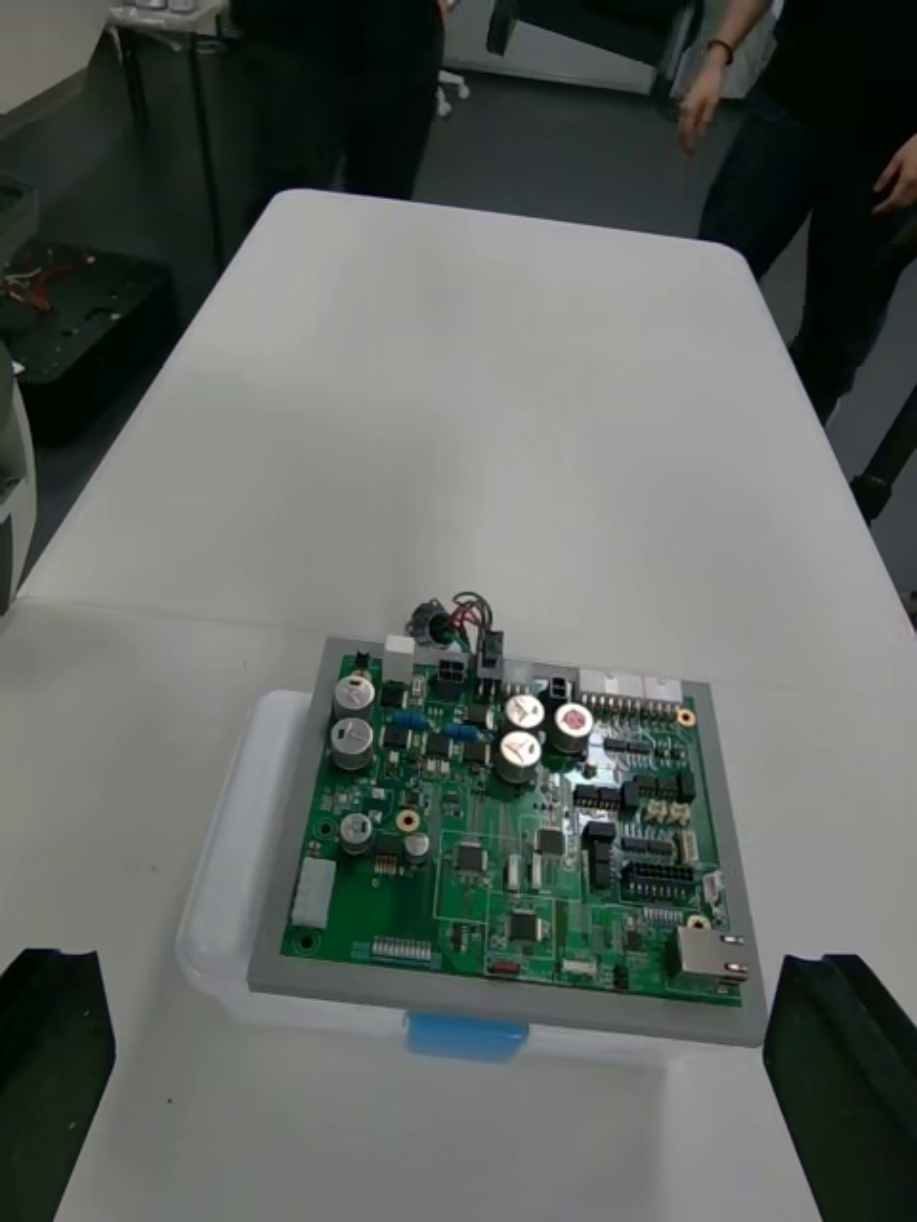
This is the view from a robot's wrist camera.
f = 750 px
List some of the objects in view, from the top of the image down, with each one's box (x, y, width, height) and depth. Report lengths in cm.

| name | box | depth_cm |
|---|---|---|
| green circuit board | [283, 655, 458, 351] | 30.1 |
| clear plastic container | [176, 691, 521, 376] | 30.6 |

